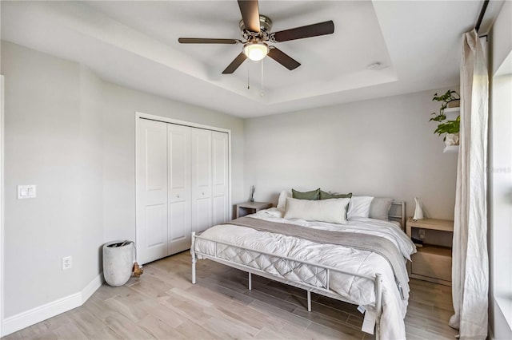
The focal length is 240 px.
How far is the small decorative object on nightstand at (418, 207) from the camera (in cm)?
310.4
